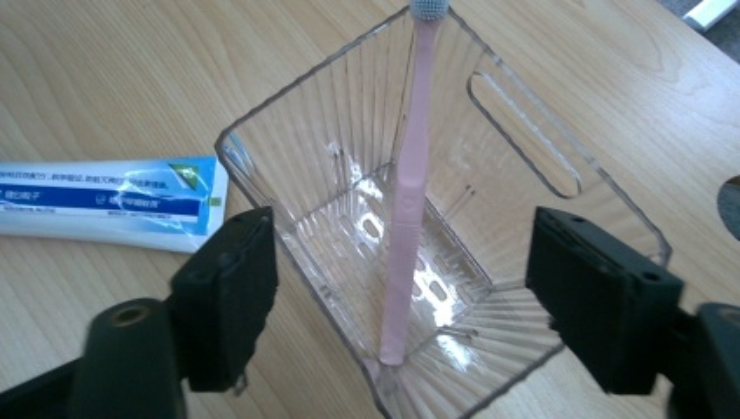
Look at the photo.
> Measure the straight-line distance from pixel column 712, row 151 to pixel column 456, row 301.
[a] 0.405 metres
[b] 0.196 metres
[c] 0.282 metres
[b]
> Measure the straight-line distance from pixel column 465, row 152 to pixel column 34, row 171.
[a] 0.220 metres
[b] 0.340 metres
[a]
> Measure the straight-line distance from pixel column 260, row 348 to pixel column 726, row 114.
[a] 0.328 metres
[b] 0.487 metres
[a]
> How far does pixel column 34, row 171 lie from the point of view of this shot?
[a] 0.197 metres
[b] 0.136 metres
[a]
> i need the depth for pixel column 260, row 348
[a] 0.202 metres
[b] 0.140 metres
[a]
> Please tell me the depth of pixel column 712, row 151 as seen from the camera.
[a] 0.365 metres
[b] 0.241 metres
[b]
